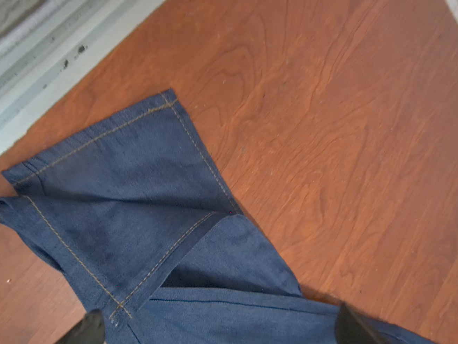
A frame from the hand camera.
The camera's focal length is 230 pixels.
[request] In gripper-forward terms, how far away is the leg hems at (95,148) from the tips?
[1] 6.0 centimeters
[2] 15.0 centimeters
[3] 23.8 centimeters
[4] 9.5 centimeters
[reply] [2]
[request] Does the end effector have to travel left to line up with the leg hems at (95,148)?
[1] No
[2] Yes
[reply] [2]
